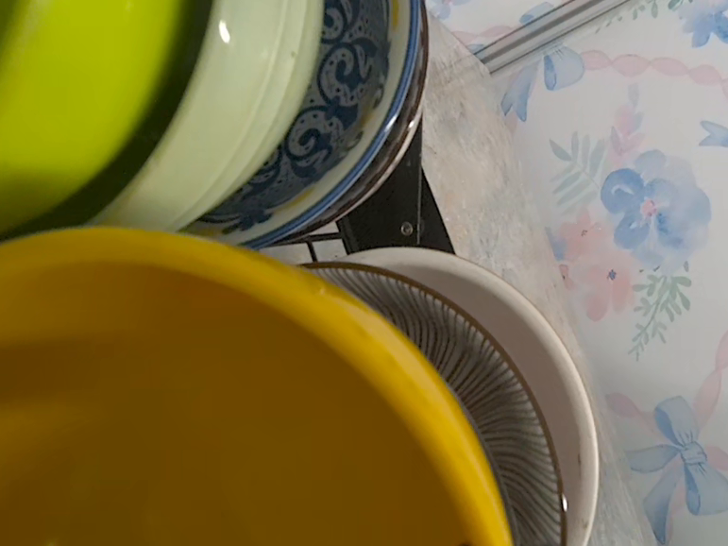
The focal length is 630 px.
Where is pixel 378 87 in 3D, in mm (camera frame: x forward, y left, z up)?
(161, -5, 44)

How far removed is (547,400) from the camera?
0.563 ft

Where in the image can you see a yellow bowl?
(109, 496)

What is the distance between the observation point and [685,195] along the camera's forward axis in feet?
2.41

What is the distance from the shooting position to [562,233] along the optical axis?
81.2cm

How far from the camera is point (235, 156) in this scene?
0.424 feet

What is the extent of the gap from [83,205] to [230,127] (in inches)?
1.04

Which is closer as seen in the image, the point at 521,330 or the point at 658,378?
the point at 521,330

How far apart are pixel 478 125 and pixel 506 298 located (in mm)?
520

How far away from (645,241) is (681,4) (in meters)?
0.30

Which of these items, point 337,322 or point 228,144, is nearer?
point 337,322

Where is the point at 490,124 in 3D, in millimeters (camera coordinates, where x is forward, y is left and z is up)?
(705, -147, 160)

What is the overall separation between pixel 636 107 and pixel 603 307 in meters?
0.25

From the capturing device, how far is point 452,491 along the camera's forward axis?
0.08 metres

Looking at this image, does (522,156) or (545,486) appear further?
(522,156)

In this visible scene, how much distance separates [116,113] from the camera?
0.10 meters

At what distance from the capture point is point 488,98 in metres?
0.75

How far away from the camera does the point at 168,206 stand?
0.417ft
